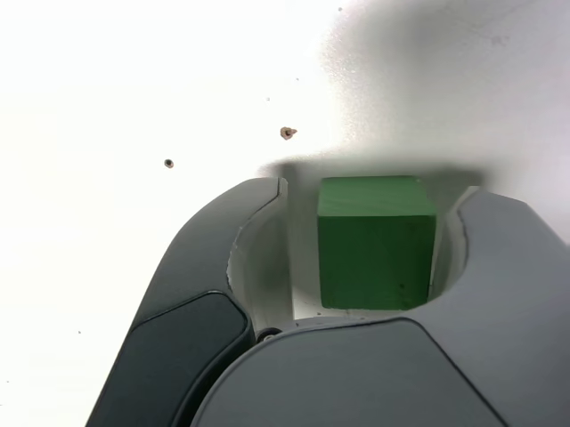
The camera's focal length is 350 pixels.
the green cube at (377, 220) span across (cm): 3.9
depth to the green cube at (377, 220) (cm): 11.7
